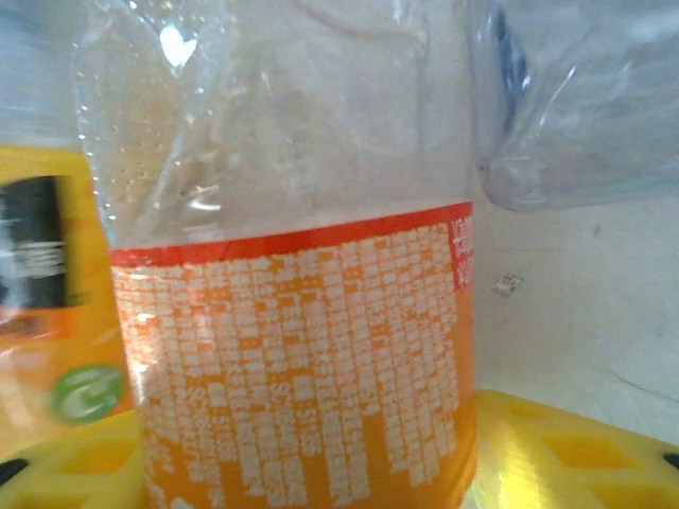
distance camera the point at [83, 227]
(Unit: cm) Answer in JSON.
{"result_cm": 9.2}
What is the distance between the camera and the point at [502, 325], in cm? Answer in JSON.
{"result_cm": 11.2}
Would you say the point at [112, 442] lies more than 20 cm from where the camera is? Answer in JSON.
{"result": false}
